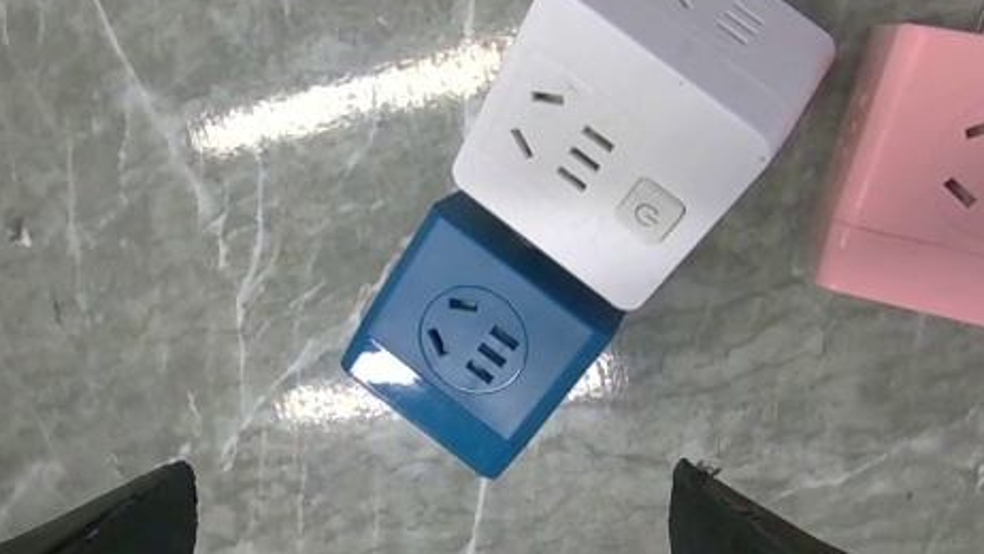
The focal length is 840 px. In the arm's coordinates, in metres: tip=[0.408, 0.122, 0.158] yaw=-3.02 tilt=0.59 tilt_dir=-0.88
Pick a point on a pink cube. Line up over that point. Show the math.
Pink cube: at (978, 173)
Spot straight below the gripper: (548, 339)
Gap right in the picture ≈ 0.092 m
Gap up in the picture ≈ 0.048 m
Picture right, in the arm's axes = (cos(yaw), sin(yaw)) = (cos(-3.02), sin(-3.02)) = (-0.993, -0.121)
Picture up, in the arm's axes = (-sin(yaw), cos(yaw)) = (0.121, -0.993)
Move = gap right × picture right + gap up × picture up = 0.092 × (-0.993, -0.121) + 0.048 × (0.121, -0.993) = (-0.086, -0.059) m
New position = tip + move = (0.408, 0.122) + (-0.086, -0.059) = (0.322, 0.063) m
Distance to move = √((-0.086)² + (-0.059)²) = 0.104 m
Already lined up (within 0.02 m)? 0.104 ≥ 0.02, so no
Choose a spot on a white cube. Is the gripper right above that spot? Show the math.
White cube: at (644, 111)
Spot straight below the gripper: (548, 339)
Gap right in the picture ≈ 0.024 m
Gap up in the picture ≈ 0.061 m
Picture right, in the arm's axes = (cos(yaw), sin(yaw)) = (cos(-3.02), sin(-3.02)) = (-0.993, -0.121)
Picture up, in the arm's axes = (-sin(yaw), cos(yaw)) = (0.121, -0.993)
Move = gap right × picture right + gap up × picture up = 0.024 × (-0.993, -0.121) + 0.061 × (0.121, -0.993) = (-0.016, -0.063) m
New position = tip + move = (0.408, 0.122) + (-0.016, -0.063) = (0.392, 0.059) m
Distance to move = √((-0.016)² + (-0.063)²) = 0.065 m
Lined up (within 0.02 m)? 0.065 ≥ 0.02, so no
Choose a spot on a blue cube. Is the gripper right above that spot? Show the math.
Blue cube: at (482, 350)
Spot straight below the gripper: (548, 339)
Gap right in the picture ≈ -0.018 m
Gap up in the picture ≈ -0.005 m
Picture right, in the arm's axes = (cos(yaw), sin(yaw)) = (cos(-3.02), sin(-3.02)) = (-0.993, -0.121)
Picture up, in the arm's axes = (-sin(yaw), cos(yaw)) = (0.121, -0.993)
Move = gap right × picture right + gap up × picture up = -0.018 × (-0.993, -0.121) + (-0.005) × (0.121, -0.993) = (0.017, 0.007) m
New position = tip + move = (0.408, 0.122) + (0.017, 0.007) = (0.425, 0.129) m
Distance to move = √(0.017² + 0.007²) = 0.018 m
Lined up (within 0.02 m)? 0.018 < 0.02, so yes
